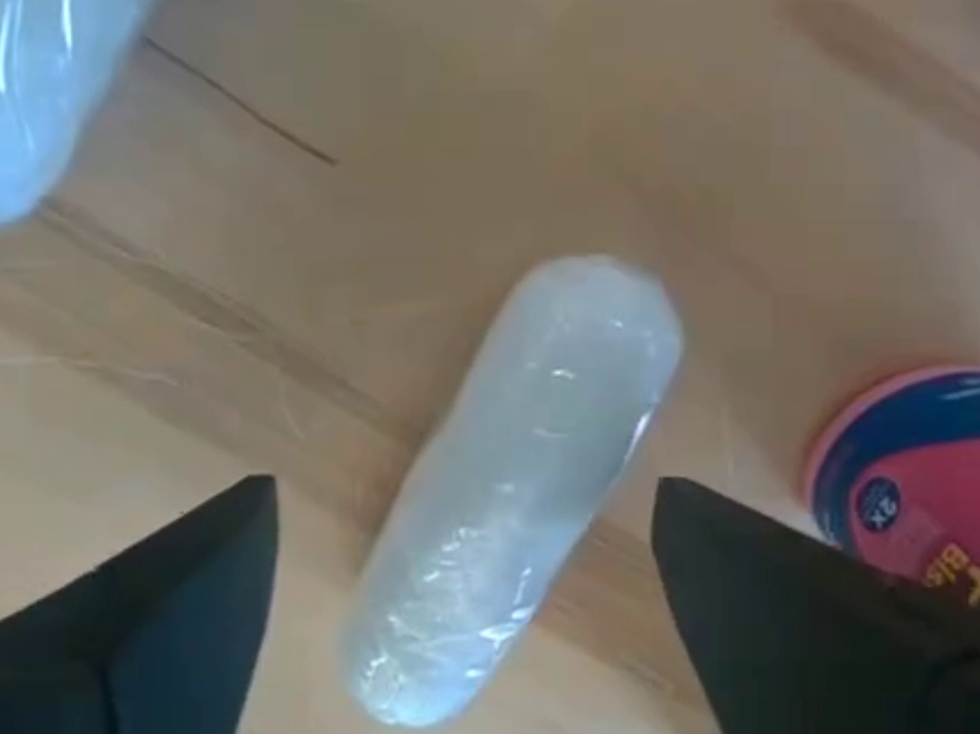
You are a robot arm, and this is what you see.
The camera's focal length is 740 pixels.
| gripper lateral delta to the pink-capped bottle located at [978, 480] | 65 millimeters to the right |
